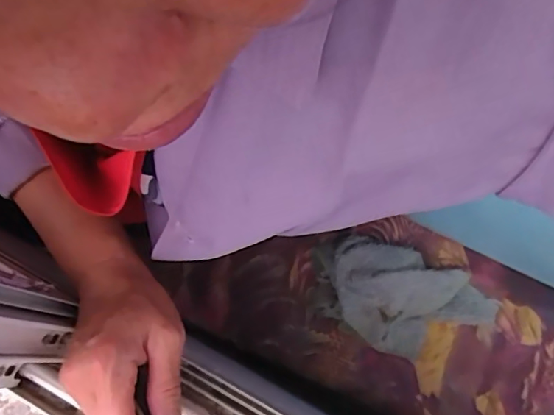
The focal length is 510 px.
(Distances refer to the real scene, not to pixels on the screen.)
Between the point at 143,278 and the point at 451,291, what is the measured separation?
443mm

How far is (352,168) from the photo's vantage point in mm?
239

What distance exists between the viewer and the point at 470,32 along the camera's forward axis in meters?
0.186

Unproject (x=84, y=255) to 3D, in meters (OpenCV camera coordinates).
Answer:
(-0.133, 0.033, 0.351)

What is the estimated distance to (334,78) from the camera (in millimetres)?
216

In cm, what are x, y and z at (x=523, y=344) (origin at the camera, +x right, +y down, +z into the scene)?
(31.7, 17.7, 65.3)

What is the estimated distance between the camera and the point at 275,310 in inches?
25.89

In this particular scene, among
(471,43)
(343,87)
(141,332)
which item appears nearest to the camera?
(471,43)

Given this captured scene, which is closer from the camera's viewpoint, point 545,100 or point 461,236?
point 545,100

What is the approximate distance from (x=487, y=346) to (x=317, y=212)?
484 millimetres

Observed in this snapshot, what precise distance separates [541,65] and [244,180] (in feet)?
0.490

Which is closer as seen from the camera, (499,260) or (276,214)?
(276,214)

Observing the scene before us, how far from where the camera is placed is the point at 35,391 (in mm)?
361

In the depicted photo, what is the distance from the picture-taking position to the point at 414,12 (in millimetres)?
188

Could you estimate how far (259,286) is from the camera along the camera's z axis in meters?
0.664

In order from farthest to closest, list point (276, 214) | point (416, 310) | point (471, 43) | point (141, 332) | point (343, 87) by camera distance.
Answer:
1. point (416, 310)
2. point (141, 332)
3. point (276, 214)
4. point (343, 87)
5. point (471, 43)

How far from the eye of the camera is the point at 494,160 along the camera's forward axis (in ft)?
0.758

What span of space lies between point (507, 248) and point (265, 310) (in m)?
0.335

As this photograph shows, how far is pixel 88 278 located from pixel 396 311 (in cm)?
40.7

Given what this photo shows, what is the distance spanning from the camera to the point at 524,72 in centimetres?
19.0

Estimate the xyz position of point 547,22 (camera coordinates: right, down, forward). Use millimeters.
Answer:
(95, -65, 178)

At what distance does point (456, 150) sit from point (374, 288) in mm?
426

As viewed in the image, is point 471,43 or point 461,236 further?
point 461,236
